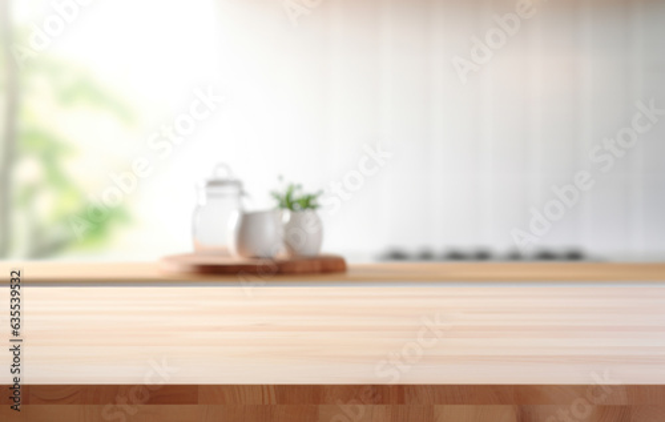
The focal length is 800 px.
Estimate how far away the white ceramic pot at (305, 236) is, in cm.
189.1
